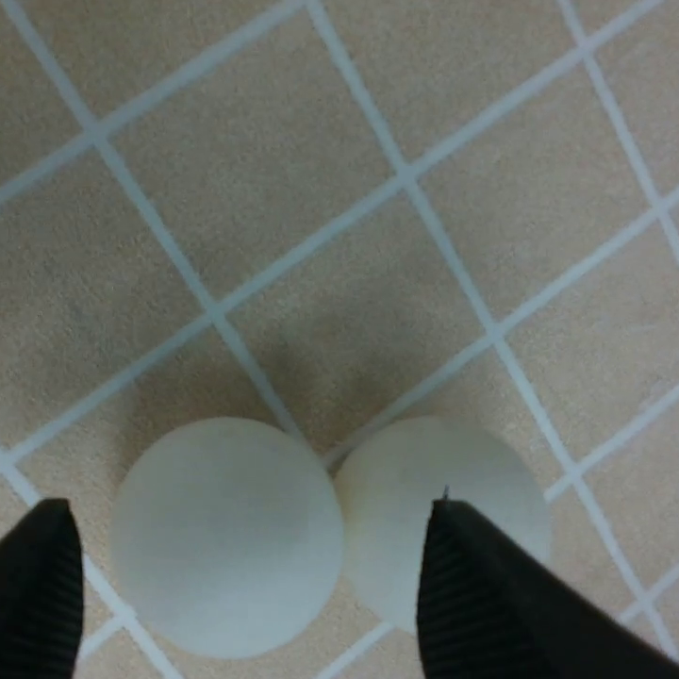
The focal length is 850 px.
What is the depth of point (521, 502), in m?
0.15
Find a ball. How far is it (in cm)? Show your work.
Location: (226, 515)
Opposite edges: (109, 538), (342, 538)
Span in pixels = 342 - 109 = 233 px
Physical span ≈ 3.8 cm
Depth = focal length · physical span / span in pixels = 850 · 3.8 / 233 = 13.9 cm
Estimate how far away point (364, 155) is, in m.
0.17
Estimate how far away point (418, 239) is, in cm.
17.0
